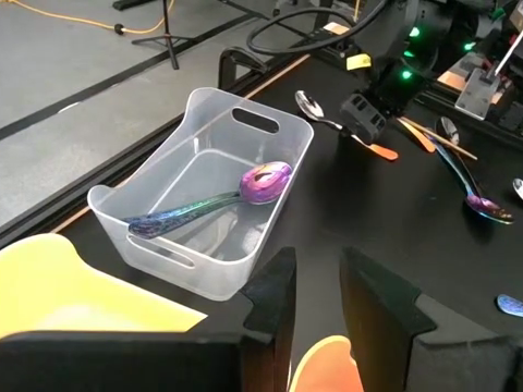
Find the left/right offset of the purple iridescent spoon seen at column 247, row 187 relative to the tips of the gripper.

Something like 4.8 centimeters to the left.

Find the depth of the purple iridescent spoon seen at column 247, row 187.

Looks like 37.2 centimeters.

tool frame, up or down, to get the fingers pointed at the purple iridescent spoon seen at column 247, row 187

You'd move down.

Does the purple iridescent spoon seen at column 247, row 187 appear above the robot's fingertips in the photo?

Yes.

